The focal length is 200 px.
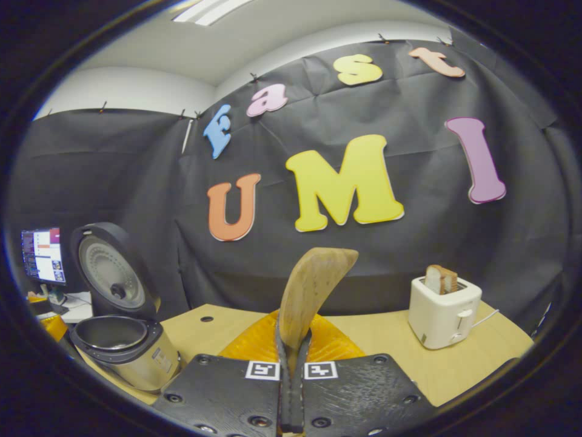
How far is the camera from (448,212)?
1.464 feet

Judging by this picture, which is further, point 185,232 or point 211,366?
point 185,232

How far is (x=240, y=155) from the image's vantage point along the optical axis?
2.848 ft

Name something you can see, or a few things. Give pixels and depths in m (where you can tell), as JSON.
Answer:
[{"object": "open cooker", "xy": [122, 340]}, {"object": "white toaster", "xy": [444, 309], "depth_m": 0.268}]

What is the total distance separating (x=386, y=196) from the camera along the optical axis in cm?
54.4

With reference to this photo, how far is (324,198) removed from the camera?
0.644 meters

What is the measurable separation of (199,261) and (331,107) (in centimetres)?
102.5

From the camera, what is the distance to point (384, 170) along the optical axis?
54.7cm

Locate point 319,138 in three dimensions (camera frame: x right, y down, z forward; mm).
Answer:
(102, -328, 660)

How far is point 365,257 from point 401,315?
0.853 feet

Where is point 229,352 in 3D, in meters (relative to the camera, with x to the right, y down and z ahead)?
(-0.031, 0.075, 0.075)

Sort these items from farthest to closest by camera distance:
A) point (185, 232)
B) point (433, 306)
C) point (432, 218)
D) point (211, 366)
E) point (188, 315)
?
point (185, 232) > point (188, 315) > point (432, 218) > point (433, 306) > point (211, 366)

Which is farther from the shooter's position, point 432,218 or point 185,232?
point 185,232

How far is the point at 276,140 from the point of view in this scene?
764 mm

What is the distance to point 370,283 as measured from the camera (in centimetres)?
56.8

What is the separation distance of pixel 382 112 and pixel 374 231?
45.8cm

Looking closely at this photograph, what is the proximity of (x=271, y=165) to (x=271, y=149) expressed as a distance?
0.278 feet

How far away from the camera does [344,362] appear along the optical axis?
0.062 meters
